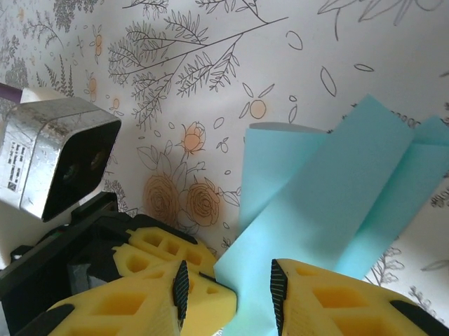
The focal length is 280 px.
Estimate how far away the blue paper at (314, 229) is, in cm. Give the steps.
Physical size ≈ 3.5 cm
Endpoints: (275, 195), (342, 253)
Size in the image = √((342 - 275)² + (253 - 195)²) = 89 px
Depth = focal length × physical size / size in the image = 280 × 3.5 / 89 = 11.0 cm
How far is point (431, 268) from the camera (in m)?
0.094
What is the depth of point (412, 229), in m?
0.097
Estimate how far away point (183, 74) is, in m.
0.164
